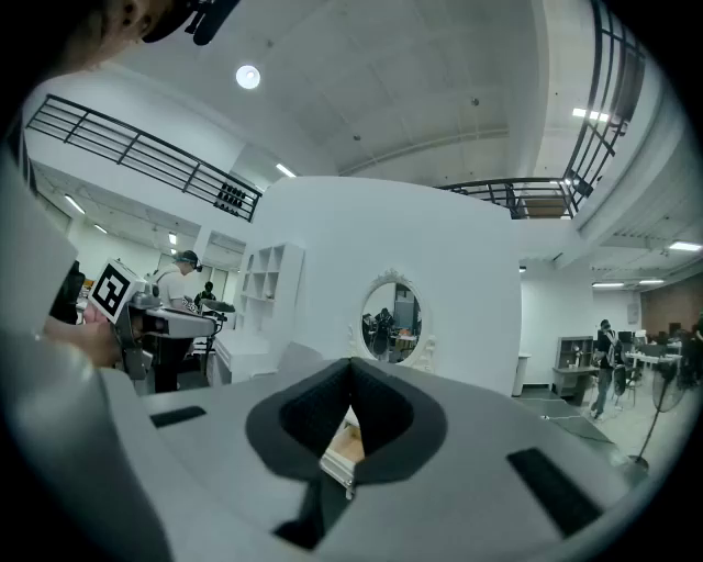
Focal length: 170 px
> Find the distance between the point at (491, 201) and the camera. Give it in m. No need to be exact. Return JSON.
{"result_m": 2.2}
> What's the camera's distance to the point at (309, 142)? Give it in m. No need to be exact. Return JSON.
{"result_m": 4.3}
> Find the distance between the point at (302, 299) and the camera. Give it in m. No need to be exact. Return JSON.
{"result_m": 1.7}
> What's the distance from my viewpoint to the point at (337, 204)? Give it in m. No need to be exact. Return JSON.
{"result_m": 1.7}
